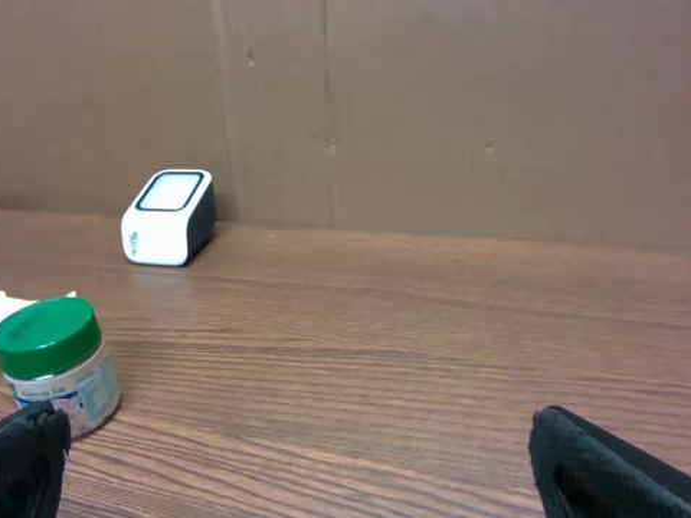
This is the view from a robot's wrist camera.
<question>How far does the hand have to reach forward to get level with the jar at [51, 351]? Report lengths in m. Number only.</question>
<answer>0.174</answer>
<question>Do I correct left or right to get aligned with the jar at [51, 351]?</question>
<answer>left</answer>
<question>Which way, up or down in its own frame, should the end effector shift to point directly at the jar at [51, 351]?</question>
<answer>down</answer>
